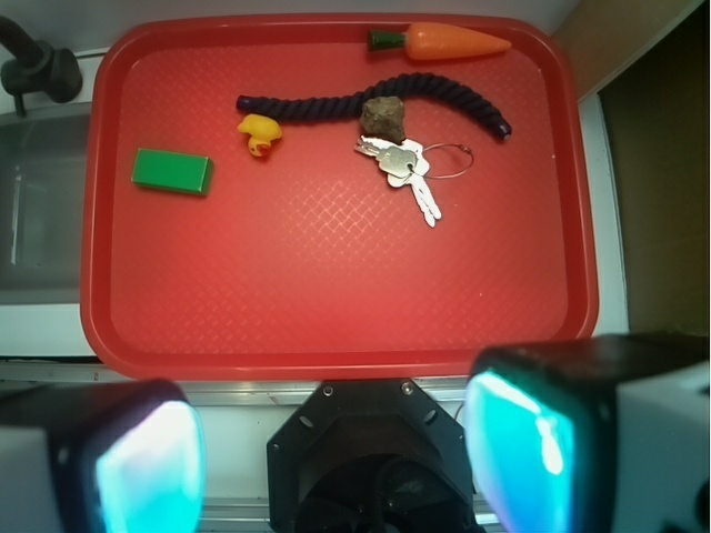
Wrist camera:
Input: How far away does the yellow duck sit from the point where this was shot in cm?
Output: 27.9 cm
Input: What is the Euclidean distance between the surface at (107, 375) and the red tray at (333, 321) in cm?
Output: 18.8 cm
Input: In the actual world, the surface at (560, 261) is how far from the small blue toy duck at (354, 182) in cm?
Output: not found
